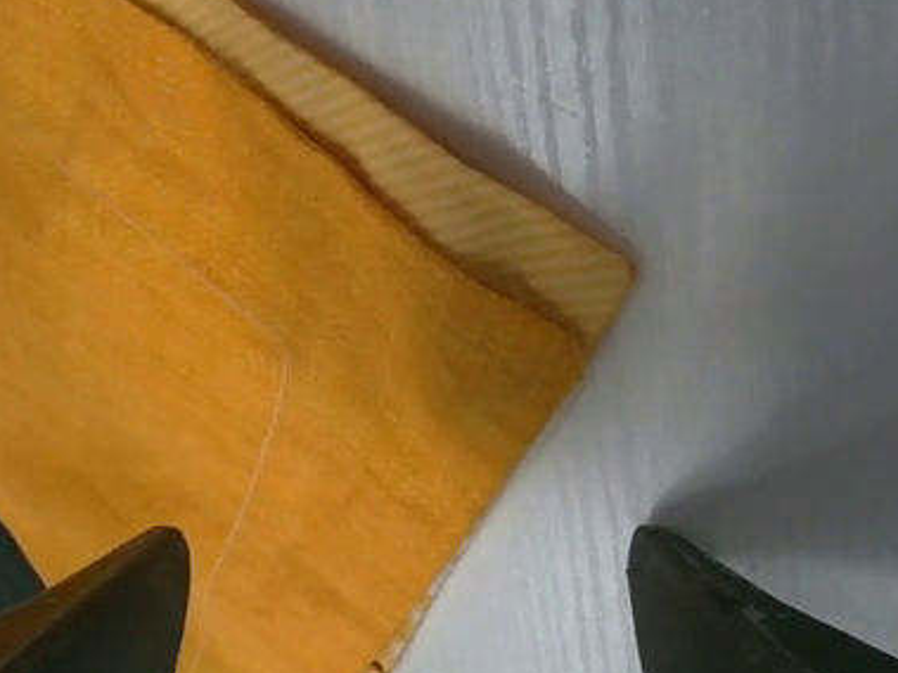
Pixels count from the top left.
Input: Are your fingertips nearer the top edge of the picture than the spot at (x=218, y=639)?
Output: Yes.
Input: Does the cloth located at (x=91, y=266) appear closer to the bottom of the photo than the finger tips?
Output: No.
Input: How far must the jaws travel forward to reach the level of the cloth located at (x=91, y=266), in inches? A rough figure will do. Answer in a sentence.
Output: The remaining forward travel before the fingers are even with the cloth located at (x=91, y=266) is 3 in.
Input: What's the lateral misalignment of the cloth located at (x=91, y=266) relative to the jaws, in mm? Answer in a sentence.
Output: The sideways correction needed to align the end effector with the cloth located at (x=91, y=266) is 68 mm left.
